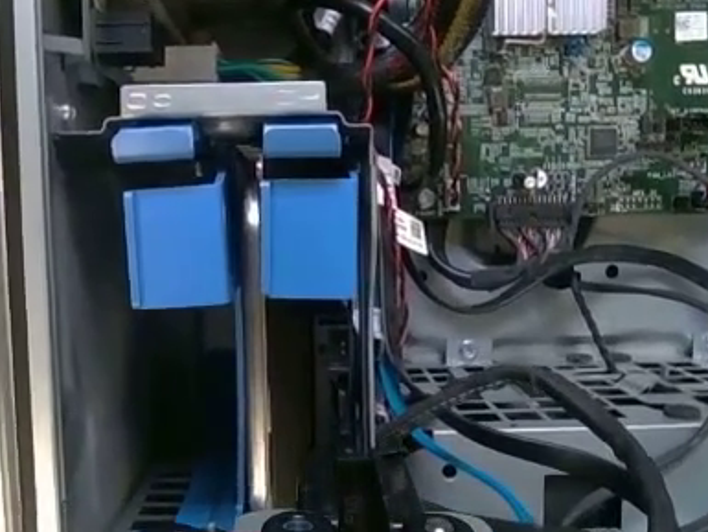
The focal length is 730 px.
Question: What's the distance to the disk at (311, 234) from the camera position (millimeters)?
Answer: 156 millimeters

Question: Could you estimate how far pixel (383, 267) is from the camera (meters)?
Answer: 0.230 meters

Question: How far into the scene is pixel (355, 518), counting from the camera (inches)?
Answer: 5.1 inches

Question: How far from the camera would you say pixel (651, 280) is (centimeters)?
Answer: 31.8 centimeters

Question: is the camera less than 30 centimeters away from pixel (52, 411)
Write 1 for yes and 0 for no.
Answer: 1

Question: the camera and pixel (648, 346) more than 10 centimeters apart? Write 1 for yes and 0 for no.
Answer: 1

